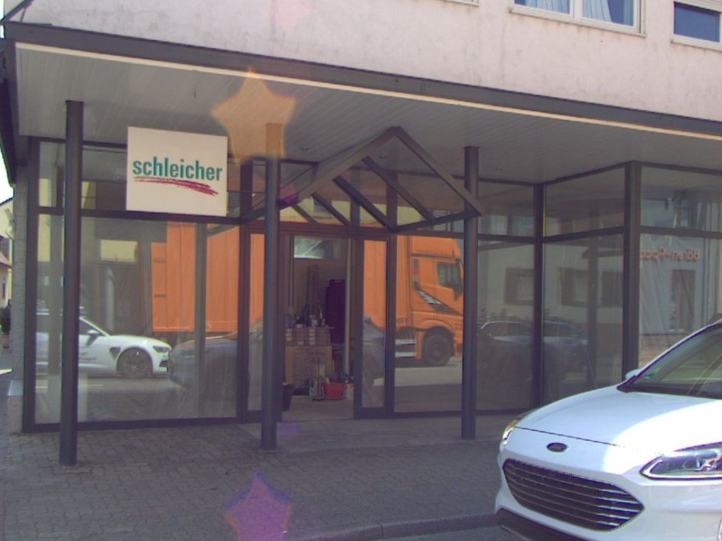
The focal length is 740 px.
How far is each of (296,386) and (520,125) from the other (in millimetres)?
6309

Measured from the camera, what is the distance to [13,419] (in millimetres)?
8033

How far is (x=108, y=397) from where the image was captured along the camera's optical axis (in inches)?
335

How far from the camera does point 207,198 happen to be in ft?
24.3

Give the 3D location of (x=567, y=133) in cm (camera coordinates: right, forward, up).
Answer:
(222, 848, 144)

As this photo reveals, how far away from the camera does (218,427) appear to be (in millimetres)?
8484

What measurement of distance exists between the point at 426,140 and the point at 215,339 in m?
3.43

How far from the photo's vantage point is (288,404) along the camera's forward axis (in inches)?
408

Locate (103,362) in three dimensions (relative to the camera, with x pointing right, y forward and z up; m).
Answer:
(-3.02, 8.42, -1.03)

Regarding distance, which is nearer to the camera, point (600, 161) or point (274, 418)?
point (274, 418)

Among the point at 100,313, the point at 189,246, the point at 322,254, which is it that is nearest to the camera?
the point at 100,313

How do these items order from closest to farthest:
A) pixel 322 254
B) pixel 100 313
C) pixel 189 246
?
1. pixel 100 313
2. pixel 189 246
3. pixel 322 254

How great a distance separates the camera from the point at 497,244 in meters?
11.1

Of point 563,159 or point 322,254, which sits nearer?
point 563,159

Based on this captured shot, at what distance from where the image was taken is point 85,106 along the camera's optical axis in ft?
23.7

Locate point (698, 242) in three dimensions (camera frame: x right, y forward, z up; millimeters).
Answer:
(4335, 10149, 332)

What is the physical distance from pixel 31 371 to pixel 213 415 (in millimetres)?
2187

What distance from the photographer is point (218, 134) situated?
24.5 feet

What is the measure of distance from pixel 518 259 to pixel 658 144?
2715mm

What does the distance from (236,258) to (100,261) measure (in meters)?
1.65

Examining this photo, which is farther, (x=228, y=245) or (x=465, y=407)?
(x=228, y=245)

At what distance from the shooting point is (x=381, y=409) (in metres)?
9.84

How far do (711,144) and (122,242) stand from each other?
6952 millimetres
